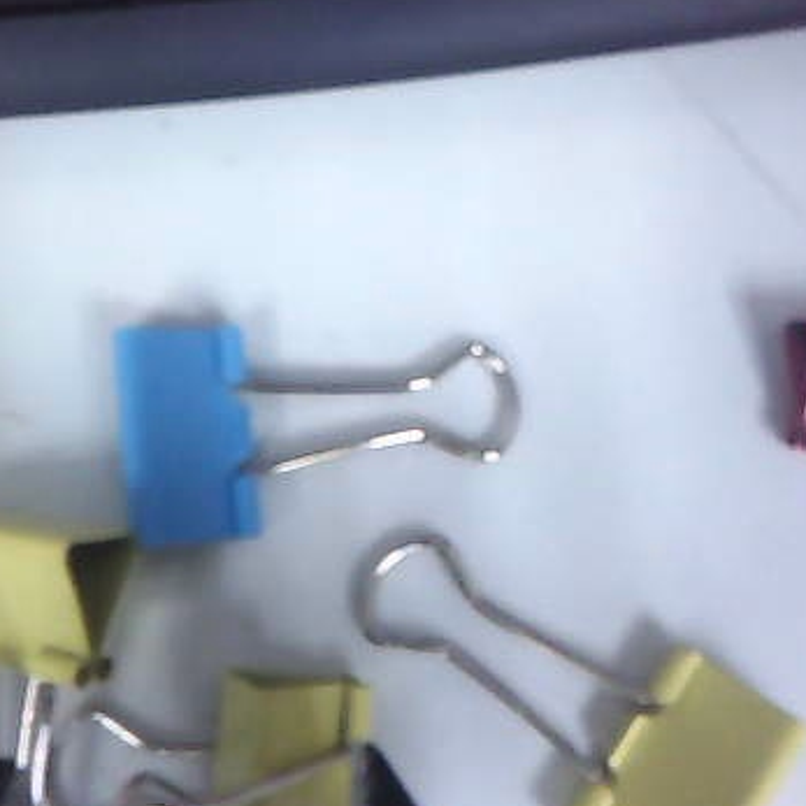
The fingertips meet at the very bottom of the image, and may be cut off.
How should I move — left/right, up/down — so the gripper aims at the blue clip near 184,428? Use centimeters. Answer in JSON. Use signs: + is right and down. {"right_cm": -0.4, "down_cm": -1.4}
Ignoring left-right and up-down, how far ahead of the fingers along the gripper's pointing direction is the blue clip near 184,428? Use centimeters. Answer in JSON. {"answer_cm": 3.8}
